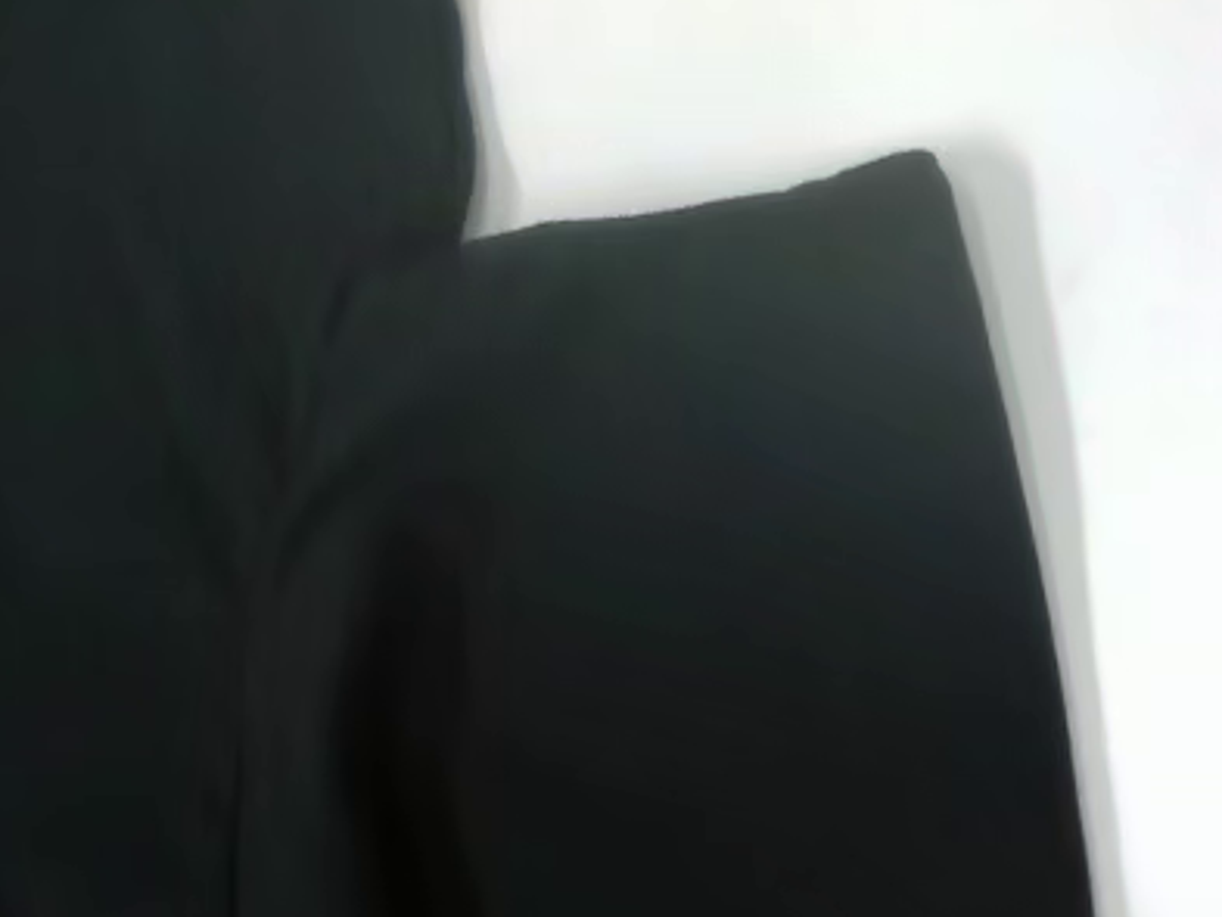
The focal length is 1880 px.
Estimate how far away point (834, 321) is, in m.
0.252
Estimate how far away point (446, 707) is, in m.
0.266
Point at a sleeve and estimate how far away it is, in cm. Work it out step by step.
Location: (694, 778)
Edges: (256, 746), (1071, 746)
Apparent size = 1071 - 256 = 815 px
Physical size ≈ 11.5 cm
Distance = focal length × physical size / apparent size = 1880 × 11.5 / 815 = 26.5 cm
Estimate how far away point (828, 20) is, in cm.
26.5
